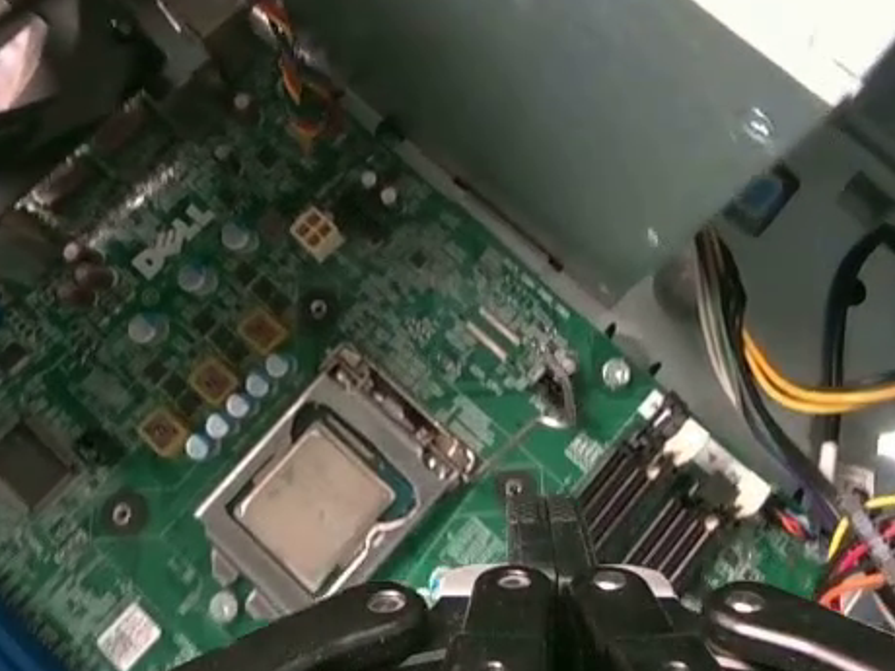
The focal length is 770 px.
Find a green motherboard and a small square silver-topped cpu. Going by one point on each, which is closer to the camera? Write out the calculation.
Green motherboard: pixel (244, 249), depth ≈ 21.4 cm
Small square silver-topped cpu: pixel (318, 502), depth ≈ 19.3 cm
Comparison: 19.3 < 21.4
Closer to the camera: small square silver-topped cpu
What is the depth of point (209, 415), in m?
0.20
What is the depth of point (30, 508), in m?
0.20
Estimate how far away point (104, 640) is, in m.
0.19
